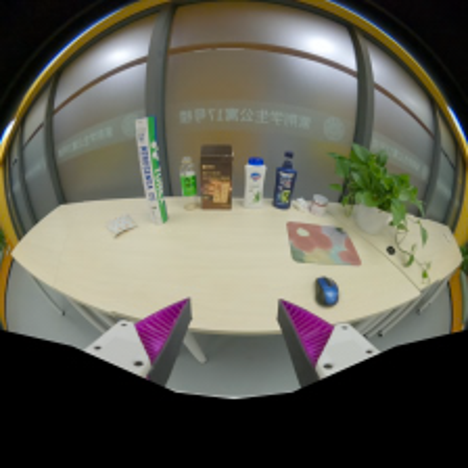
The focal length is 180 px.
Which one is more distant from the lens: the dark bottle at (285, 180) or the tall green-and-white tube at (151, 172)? The dark bottle
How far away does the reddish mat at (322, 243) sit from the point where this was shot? Approx. 22.5 in
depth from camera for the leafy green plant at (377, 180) Approx. 20.2 in
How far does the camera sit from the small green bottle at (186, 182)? Approx. 25.7 in
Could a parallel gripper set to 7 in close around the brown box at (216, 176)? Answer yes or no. Yes
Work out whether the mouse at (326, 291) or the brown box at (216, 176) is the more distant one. The brown box
